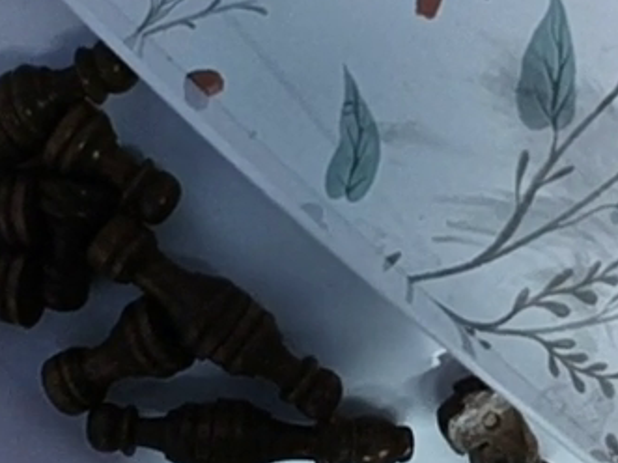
Q: distance point (210, 107) and point (124, 43)
Report lengths in inches. Tell me briefly.
A: The straight-line distance between point (210, 107) and point (124, 43) is 0.9 inches.
Q: what depth is point (111, 208) at
Report lengths in inches. Tell me briefly.
A: The range from the camera to point (111, 208) is 4.7 inches.
Q: does point (585, 437) exceed 3 inches in distance from the camera
A: Yes.
Q: Does point (124, 43) fall at a range of less than 10 inches from the camera?
A: Yes.
Q: Tell me how far it is between point (111, 208) and point (585, 437). Report lengths in inches. Tell me briefly.
A: Straight-line distance, point (111, 208) to point (585, 437): 4.8 inches.
Q: Measure how far point (168, 275) and point (430, 122) are from each other. Report lengths in inches. Tell me briefly.
A: The distance from point (168, 275) to point (430, 122) is 2.4 inches.
Q: What's the depth of point (430, 122) in this frame, in inches? Tell me briefly.
A: In this image, the depth of point (430, 122) is roughly 5.0 inches.
Q: depth of point (210, 107)
Report lengths in inches. Tell me briefly.
A: Looking through the camera, point (210, 107) is about 5.0 inches away.
